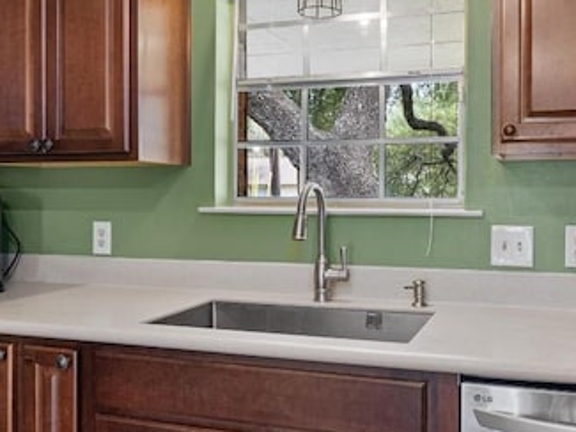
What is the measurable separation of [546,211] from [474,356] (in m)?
0.71

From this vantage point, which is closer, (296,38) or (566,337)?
(566,337)

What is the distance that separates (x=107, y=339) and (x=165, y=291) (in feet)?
1.99

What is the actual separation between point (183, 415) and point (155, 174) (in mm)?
1019

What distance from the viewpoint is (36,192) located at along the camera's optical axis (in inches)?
101

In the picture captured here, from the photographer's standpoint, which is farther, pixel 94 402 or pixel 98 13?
pixel 98 13

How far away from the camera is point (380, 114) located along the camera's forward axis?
2.14 meters

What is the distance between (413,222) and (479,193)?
0.22m

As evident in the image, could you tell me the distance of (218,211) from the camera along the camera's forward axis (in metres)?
2.27

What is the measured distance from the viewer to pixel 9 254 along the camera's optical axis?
2.61m

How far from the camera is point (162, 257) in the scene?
7.77 feet

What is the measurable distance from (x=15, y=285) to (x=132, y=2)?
3.69ft

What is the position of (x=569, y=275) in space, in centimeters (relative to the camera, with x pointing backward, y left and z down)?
(-182, -83, 17)

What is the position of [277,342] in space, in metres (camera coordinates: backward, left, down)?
(-1.49, 0.02, 0.29)

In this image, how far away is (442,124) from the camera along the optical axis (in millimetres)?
2050

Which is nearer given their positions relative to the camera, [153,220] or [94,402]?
[94,402]

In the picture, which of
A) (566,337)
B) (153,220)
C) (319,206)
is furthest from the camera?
(153,220)

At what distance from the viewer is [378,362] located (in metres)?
1.39

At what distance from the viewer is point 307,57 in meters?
2.24

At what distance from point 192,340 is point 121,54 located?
98 cm

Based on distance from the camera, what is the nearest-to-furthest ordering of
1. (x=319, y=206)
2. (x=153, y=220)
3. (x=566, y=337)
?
1. (x=566, y=337)
2. (x=319, y=206)
3. (x=153, y=220)

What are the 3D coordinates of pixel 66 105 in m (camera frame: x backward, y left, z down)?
(-2.14, 0.71, -0.36)

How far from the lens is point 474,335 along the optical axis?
1511mm
